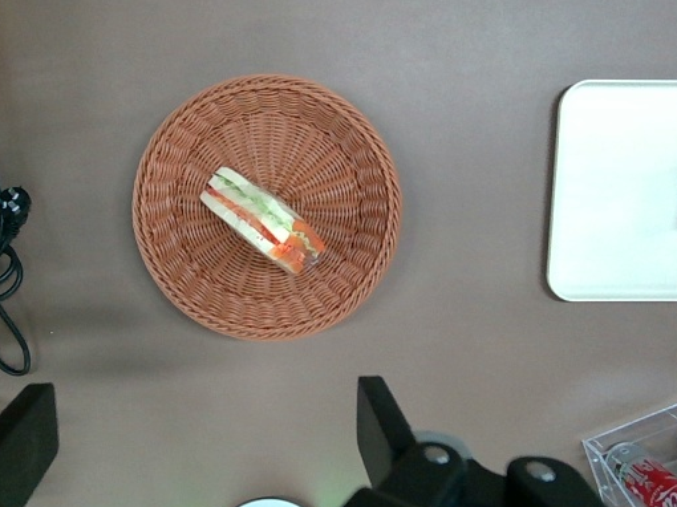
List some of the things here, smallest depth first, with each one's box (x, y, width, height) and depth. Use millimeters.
- wrapped sandwich: [200, 167, 125, 106]; 499 mm
- brown wicker basket: [133, 74, 268, 266]; 594 mm

